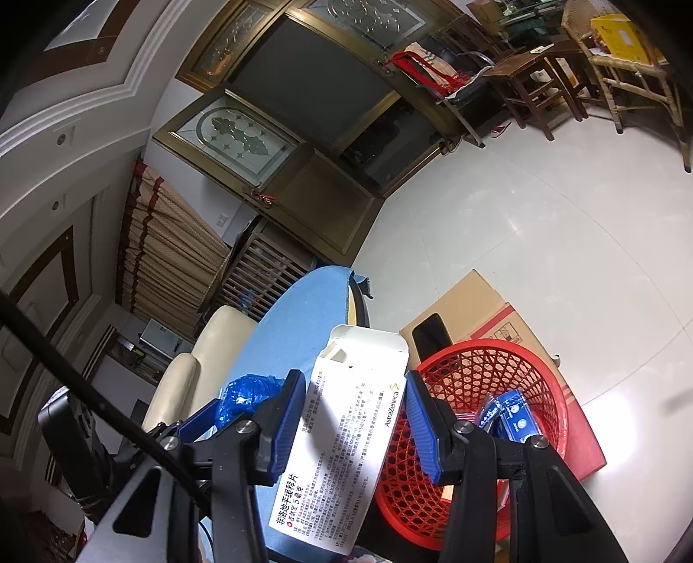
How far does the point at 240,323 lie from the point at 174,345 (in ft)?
12.166

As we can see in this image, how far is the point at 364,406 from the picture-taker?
10.8 cm

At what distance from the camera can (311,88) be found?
191.8cm

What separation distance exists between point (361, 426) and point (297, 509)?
5.2 cm

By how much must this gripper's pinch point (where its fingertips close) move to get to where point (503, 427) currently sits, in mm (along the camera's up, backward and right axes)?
(-116, -137, 189)

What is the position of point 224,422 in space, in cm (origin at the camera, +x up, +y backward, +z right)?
(-9.2, -17.9, -10.0)

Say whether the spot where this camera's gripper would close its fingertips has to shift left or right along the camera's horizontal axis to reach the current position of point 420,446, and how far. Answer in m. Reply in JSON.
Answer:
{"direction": "right", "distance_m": 0.024}

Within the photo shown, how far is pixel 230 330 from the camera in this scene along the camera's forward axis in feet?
4.046

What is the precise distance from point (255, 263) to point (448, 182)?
1863mm

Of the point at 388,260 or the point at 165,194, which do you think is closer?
the point at 388,260

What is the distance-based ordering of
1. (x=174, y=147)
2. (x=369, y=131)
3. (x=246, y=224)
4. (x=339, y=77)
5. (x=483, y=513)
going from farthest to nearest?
1. (x=246, y=224)
2. (x=369, y=131)
3. (x=339, y=77)
4. (x=174, y=147)
5. (x=483, y=513)

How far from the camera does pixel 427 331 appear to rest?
541mm

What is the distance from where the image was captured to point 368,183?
255.7 centimetres

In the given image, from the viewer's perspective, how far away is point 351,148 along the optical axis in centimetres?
243.3

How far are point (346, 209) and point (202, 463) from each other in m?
2.488

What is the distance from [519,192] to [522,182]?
3.33 inches

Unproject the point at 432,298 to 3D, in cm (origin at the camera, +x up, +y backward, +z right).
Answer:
(3.1, -127.8, 40.8)

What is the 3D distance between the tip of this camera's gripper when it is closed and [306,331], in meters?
0.483

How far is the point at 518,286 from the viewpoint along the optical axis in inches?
35.44

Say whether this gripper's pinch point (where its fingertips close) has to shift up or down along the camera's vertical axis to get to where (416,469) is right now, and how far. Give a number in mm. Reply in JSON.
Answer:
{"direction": "down", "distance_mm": 178}

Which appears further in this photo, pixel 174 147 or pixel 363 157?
pixel 363 157

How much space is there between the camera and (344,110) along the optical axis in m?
2.086

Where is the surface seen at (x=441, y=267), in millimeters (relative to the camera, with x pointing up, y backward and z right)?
(197, -1359, 484)

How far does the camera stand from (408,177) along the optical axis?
2.456m

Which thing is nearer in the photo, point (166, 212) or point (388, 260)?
point (388, 260)

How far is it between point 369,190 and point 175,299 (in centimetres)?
335.6

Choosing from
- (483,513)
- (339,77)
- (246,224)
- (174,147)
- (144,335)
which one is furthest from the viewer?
(144,335)
